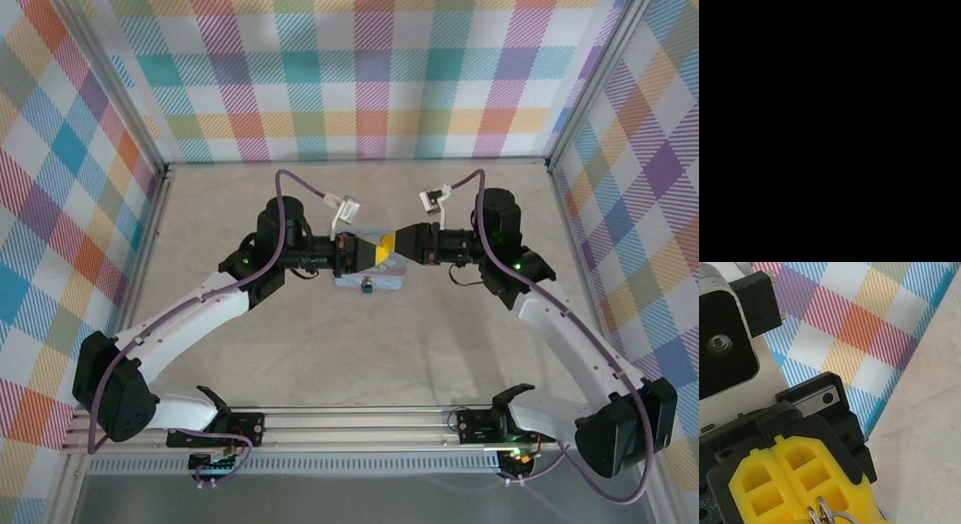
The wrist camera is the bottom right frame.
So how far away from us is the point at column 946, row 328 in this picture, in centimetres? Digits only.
65.3
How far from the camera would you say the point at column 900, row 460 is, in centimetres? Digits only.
61.3
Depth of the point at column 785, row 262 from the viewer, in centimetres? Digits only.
68.4
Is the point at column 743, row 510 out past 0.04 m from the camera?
yes
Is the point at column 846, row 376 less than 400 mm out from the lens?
no
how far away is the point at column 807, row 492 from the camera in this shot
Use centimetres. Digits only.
10.8
